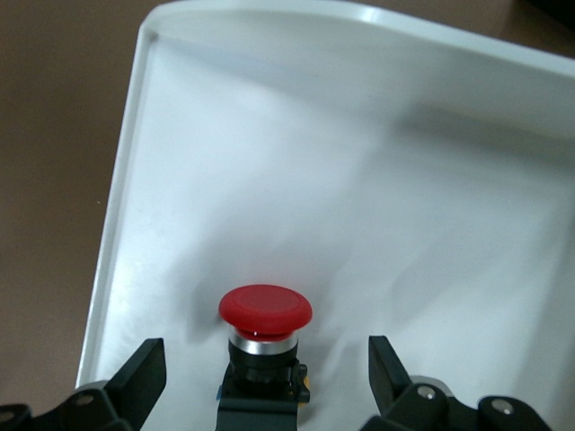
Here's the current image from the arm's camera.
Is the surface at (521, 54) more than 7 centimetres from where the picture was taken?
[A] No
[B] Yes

B

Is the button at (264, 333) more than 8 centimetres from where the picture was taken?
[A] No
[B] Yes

B

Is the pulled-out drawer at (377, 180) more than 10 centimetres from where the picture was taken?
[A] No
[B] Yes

B

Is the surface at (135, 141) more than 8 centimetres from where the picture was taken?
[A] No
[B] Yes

B

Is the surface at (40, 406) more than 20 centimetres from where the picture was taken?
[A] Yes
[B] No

A

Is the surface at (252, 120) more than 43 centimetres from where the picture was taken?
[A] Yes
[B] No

B

